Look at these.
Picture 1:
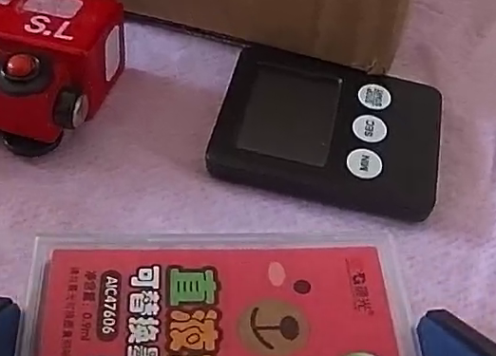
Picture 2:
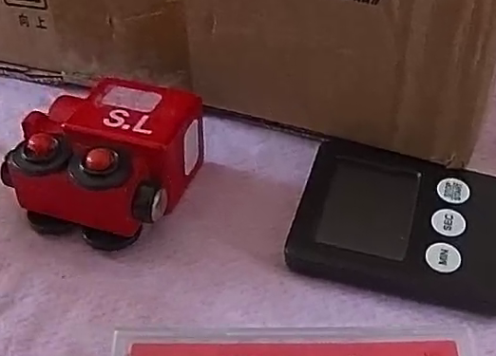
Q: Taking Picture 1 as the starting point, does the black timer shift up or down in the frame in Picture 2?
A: down
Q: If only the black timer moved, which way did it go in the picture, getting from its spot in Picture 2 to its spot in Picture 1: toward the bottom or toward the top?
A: toward the top
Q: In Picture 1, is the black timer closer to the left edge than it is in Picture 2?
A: yes
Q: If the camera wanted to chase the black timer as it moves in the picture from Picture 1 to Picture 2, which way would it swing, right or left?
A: right
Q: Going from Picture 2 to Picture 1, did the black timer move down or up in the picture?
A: up
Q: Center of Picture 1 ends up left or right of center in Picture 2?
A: right
